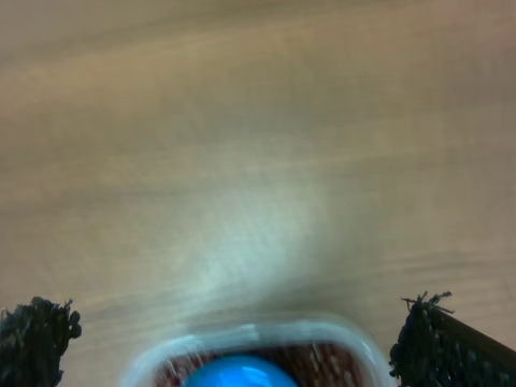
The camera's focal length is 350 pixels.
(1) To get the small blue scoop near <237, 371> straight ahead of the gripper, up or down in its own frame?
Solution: down
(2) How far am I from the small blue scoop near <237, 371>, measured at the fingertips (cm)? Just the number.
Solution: 11.5
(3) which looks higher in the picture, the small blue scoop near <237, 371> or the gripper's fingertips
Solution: the gripper's fingertips
